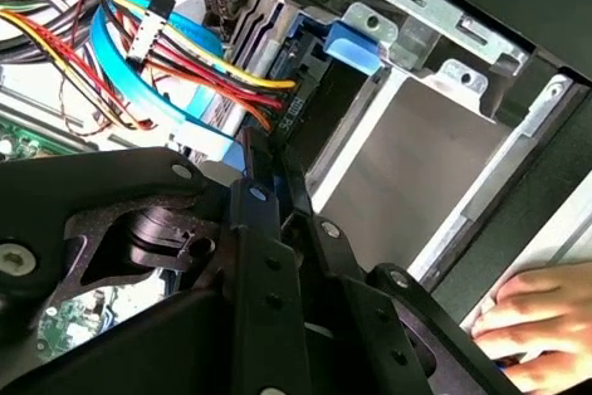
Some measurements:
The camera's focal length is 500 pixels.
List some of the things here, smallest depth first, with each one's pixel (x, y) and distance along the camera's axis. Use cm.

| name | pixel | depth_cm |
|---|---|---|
| blue plastic latch | [345, 44] | 14.3 |
| green circuit board | [63, 327] | 36.3 |

